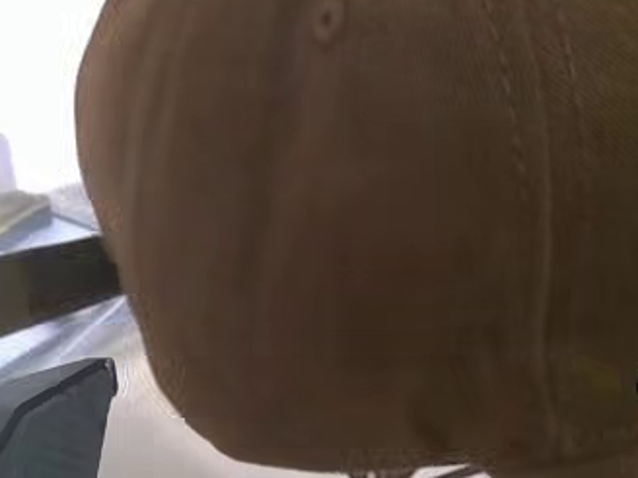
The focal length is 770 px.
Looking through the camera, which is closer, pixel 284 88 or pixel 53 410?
pixel 53 410

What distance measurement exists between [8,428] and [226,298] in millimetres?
49

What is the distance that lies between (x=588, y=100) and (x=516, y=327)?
3.2 cm

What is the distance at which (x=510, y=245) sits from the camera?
0.344 feet

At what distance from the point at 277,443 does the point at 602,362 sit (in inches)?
2.02

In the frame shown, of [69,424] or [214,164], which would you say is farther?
[214,164]

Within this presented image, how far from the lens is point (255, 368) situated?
0.118 m

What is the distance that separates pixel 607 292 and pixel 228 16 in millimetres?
67

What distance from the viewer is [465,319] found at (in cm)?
10.9

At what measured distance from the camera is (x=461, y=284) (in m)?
0.107

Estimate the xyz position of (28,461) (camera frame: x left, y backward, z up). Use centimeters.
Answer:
(2.8, -7.2, -2.2)

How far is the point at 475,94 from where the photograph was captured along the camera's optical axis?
10.3cm

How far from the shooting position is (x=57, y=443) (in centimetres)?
8.0

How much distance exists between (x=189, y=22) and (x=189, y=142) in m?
0.018

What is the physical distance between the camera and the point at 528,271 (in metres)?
0.106

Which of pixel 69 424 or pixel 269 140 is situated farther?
pixel 269 140

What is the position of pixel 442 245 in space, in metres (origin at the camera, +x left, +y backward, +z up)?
(-0.017, -0.106, -0.001)

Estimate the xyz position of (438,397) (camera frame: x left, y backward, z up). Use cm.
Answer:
(-1.8, -11.3, -2.4)

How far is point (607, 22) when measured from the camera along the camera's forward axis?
10.3 cm

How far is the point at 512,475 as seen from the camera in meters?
0.118

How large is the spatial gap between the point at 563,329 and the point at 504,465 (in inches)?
0.97
